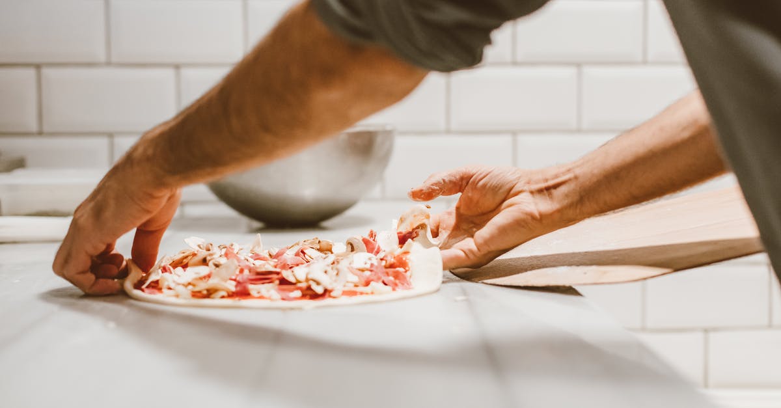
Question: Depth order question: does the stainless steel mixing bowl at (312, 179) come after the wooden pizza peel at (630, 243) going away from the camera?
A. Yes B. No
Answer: A.

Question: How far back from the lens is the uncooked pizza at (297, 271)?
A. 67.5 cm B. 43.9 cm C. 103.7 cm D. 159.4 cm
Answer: C.

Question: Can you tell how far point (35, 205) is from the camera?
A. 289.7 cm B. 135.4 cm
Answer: B.

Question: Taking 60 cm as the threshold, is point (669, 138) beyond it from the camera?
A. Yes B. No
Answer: A.

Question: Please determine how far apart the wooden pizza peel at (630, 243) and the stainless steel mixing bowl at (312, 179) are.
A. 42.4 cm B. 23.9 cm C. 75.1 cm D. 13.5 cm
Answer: A.

